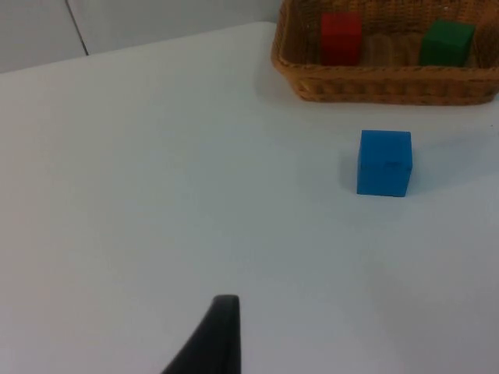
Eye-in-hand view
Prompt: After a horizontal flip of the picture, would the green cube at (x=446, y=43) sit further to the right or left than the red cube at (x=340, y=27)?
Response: Left.

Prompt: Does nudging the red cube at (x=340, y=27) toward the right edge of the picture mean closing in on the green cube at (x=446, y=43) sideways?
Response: Yes.

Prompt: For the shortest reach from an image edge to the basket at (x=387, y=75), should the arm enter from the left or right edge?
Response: Right.

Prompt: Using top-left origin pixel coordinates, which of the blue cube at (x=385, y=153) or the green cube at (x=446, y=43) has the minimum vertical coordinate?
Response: The green cube.

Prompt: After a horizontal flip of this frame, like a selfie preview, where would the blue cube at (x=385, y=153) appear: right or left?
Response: Left.

